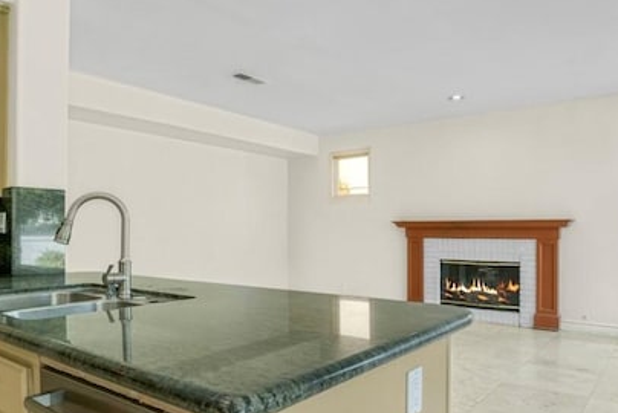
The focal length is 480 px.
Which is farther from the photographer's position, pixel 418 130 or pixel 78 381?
pixel 418 130

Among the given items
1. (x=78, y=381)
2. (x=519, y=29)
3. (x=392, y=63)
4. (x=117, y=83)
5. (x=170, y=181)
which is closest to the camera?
(x=78, y=381)

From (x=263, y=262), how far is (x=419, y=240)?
245 centimetres

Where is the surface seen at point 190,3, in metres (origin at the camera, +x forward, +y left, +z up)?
(3.29, 0.74, 1.29)

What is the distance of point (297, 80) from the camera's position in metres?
4.75

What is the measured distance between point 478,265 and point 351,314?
4.73 metres

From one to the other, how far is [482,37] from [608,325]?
3.26m

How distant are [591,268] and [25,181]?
4974mm

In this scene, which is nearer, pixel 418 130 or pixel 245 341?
pixel 245 341

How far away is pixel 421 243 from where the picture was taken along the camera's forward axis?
604 centimetres

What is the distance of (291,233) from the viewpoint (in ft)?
25.0

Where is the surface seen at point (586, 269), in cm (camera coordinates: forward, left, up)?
(479, -298, -68)

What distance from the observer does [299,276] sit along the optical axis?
24.5 ft

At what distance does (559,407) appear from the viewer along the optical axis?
9.08ft

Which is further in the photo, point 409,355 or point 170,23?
point 170,23

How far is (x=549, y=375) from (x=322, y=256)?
4.17m

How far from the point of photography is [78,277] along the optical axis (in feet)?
8.28

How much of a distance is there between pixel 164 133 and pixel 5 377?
4941 millimetres

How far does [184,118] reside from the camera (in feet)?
18.5

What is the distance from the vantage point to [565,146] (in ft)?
16.5

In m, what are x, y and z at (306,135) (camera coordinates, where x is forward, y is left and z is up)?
(7.17, 0.00, 1.03)

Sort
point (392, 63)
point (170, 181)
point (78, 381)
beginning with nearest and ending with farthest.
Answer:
point (78, 381) < point (392, 63) < point (170, 181)

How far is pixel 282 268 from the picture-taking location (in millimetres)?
7530
